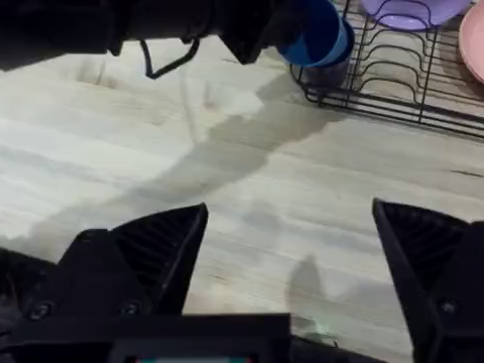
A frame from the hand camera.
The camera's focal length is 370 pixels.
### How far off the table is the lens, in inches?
21

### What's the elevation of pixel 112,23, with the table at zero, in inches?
13

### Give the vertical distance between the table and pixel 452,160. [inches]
0

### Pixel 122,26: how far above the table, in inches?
13

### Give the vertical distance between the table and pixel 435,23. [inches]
1

